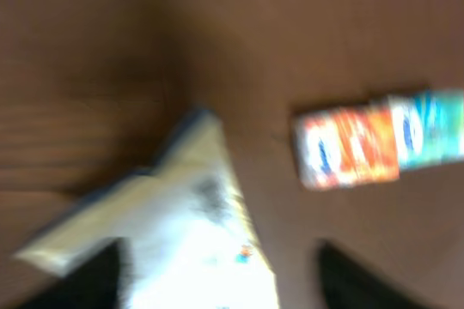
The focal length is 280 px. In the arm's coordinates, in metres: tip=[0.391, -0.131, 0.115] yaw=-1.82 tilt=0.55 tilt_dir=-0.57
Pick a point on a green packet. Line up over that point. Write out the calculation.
Green packet: pixel (428, 118)
Where the gripper would land: (185, 207)
Offset right in the picture ≈ 0.195 m
Offset up in the picture ≈ 0.073 m
Picture right, in the arm's axes = (cos(yaw), sin(yaw)) = (cos(-1.82), sin(-1.82)) = (-0.247, -0.969)
Picture up, in the arm's axes = (-sin(yaw), cos(yaw)) = (0.969, -0.247)
Move = offset right × picture right + offset up × picture up = 0.195 × (-0.247, -0.969) + 0.073 × (0.969, -0.247) = (0.023, -0.207) m
Target = tip + move = (0.391, -0.131) + (0.023, -0.207) = (0.414, -0.338) m
Length of the move = √(0.023² + (-0.207)²) = 0.208 m
Lined up before moving (within 0.02 m)? 0.208 ≥ 0.02, so no
